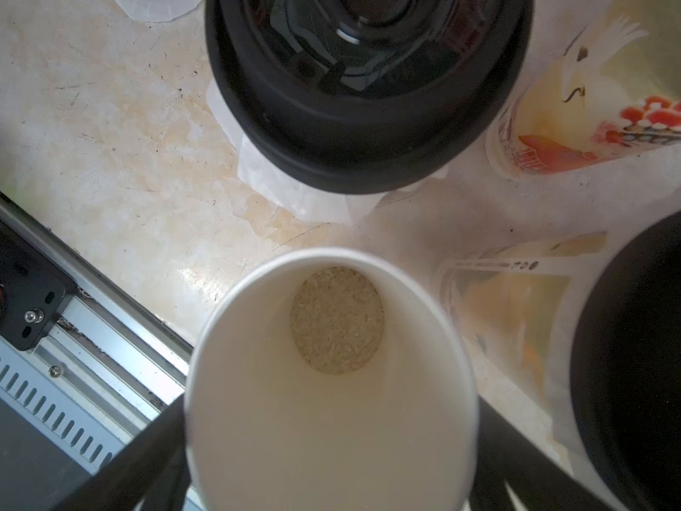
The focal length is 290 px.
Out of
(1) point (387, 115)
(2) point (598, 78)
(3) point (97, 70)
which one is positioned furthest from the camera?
(3) point (97, 70)

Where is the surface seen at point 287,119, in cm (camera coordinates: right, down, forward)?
(-1.3, -3.2, 7.2)

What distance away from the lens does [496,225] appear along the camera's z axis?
25.7cm

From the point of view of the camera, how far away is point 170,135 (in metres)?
0.248

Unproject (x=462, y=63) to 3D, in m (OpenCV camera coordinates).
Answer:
(0.028, -0.041, 0.067)

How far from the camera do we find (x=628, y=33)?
0.124 meters

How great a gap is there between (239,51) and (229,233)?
200 millimetres

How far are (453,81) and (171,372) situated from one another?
0.290 metres

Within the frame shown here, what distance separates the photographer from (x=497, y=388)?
0.846 feet

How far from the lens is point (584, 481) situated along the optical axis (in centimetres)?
9.6

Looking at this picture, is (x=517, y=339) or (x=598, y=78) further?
(x=598, y=78)

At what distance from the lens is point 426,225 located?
0.255 metres

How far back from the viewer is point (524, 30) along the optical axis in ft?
0.252

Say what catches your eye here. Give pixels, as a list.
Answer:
- open milk tea cup [309,424]

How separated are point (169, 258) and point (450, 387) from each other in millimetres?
250

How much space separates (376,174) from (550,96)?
0.157 metres

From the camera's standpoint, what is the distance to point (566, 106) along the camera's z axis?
0.534ft

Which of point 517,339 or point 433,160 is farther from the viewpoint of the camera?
point 517,339
